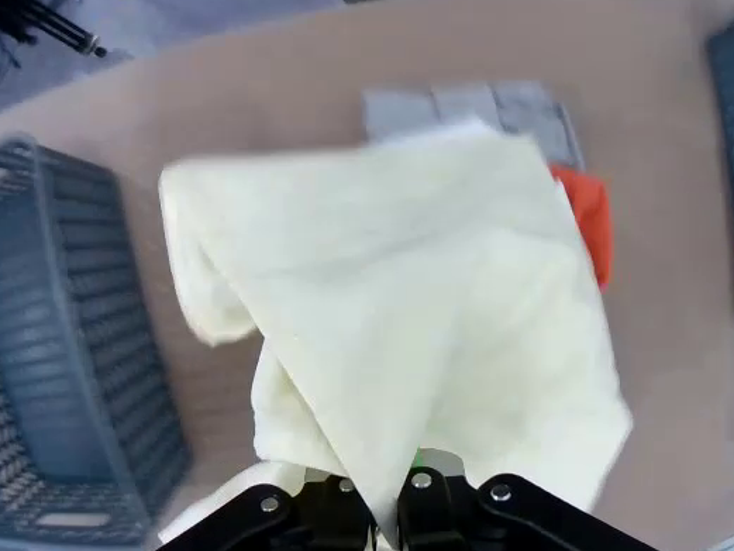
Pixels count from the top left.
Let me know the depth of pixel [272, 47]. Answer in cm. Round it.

about 38 centimeters

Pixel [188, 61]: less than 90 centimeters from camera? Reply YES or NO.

YES

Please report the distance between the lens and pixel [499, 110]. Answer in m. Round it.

about 0.35 meters

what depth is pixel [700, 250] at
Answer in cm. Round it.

about 39 centimeters

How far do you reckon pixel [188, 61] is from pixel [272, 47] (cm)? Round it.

about 7 centimeters

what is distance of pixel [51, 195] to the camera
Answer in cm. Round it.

about 29 centimeters

